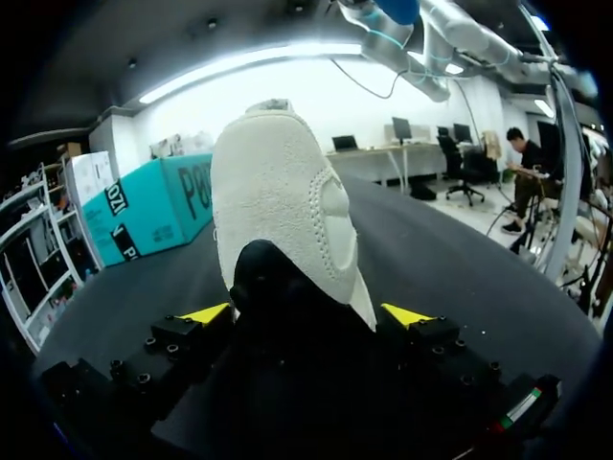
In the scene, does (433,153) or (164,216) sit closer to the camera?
(164,216)

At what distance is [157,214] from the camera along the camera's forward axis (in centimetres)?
27.4

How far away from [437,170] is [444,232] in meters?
4.183

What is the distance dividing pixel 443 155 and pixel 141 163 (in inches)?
228.27

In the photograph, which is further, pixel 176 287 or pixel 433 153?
pixel 433 153

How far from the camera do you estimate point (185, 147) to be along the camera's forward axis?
2.503m

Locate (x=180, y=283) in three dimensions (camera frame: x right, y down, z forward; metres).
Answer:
(-0.146, 0.055, 0.196)

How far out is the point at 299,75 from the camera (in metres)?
2.402

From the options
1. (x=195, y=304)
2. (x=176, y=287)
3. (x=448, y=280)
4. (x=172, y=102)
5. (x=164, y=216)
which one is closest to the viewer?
(x=448, y=280)

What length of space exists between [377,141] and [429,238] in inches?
130.54

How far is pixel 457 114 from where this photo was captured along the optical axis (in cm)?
280.2

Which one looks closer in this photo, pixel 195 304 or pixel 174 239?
pixel 195 304

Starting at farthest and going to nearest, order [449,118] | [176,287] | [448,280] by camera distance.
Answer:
[449,118], [176,287], [448,280]

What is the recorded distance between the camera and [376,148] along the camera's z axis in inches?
101.64

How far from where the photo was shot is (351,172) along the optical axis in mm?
3180

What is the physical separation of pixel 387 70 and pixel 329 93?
1.253m

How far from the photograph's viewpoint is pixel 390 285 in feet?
0.467

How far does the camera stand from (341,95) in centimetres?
259.3

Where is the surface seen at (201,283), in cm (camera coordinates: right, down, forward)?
(-11.3, 5.1, 19.1)

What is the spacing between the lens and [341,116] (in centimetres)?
272.9

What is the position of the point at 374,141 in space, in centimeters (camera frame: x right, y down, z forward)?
(111.0, -153.5, 292.9)

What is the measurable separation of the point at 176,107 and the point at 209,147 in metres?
1.095

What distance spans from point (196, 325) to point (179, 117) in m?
3.668
